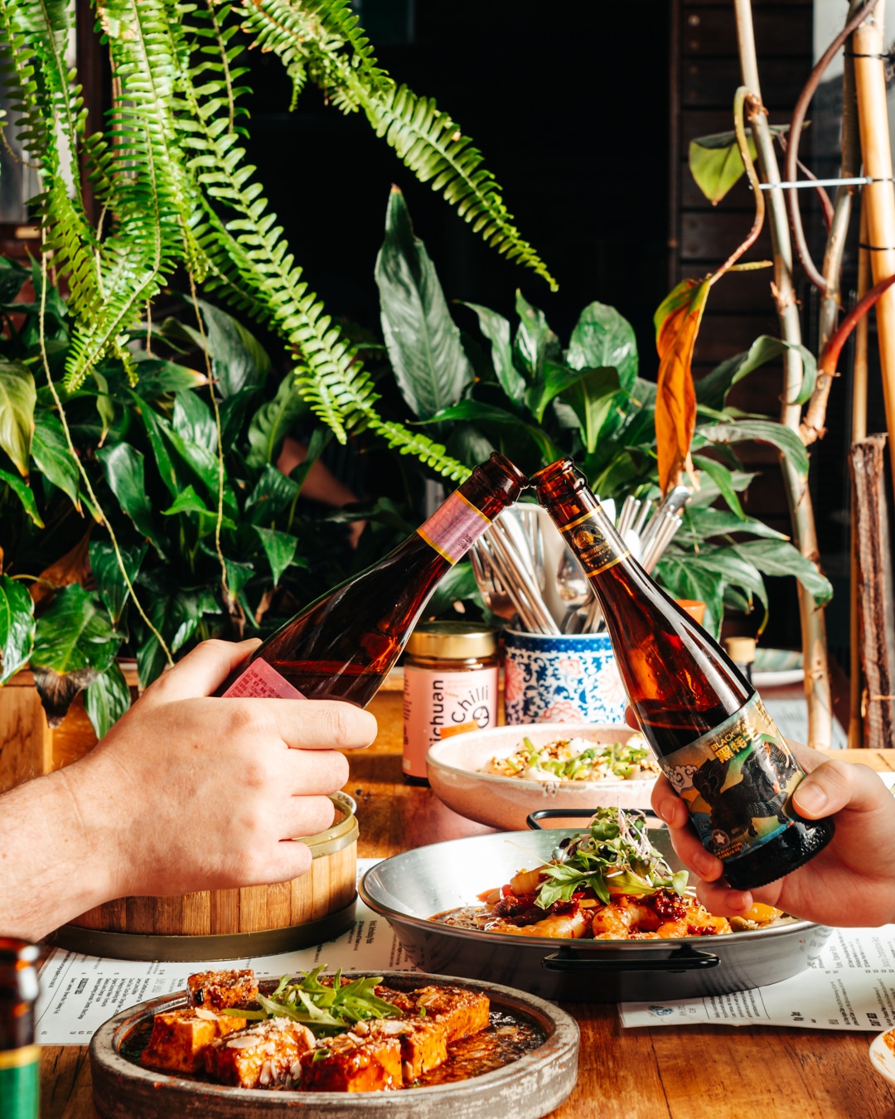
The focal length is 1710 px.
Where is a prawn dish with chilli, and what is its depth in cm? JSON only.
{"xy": [603, 892], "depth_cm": 97.9}
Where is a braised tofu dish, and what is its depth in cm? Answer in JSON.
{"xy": [331, 1035], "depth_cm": 82.0}
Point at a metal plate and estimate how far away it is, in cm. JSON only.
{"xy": [564, 960], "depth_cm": 89.1}
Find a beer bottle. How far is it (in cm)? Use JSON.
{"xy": [689, 700], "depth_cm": 96.1}
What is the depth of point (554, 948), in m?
0.891
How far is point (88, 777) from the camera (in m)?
0.842
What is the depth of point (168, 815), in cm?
84.3
